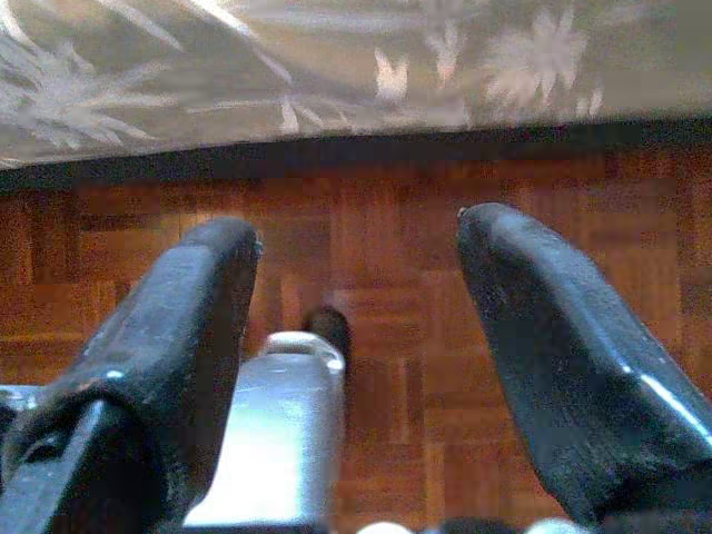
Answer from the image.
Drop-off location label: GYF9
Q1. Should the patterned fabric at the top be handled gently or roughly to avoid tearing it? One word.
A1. Gently

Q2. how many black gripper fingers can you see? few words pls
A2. Two gripper fingers

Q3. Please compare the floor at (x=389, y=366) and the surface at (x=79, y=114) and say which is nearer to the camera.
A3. Pretty sure it's the surface at (x=79, y=114).

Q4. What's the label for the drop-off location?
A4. The drop-off location label is GYF9.

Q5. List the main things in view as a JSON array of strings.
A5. ["black gripper fingers", "wood parquet floor", "floral patterned fabric", "shiny silver object with dark tip"]

